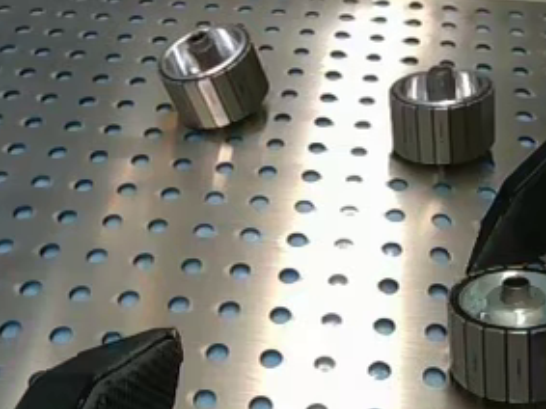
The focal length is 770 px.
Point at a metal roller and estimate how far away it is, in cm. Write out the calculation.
Location: (519, 321)
Edges: (518, 267), (518, 402)
Size in the image = 402 − 267 = 135 px
Actual size ≈ 3.7 cm
Distance from the camera = focal length × actual size / size in the image = 770 × 3.7 / 135 = 21.1 cm
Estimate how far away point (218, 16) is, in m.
0.34
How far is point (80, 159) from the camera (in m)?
0.28
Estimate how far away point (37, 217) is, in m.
0.26
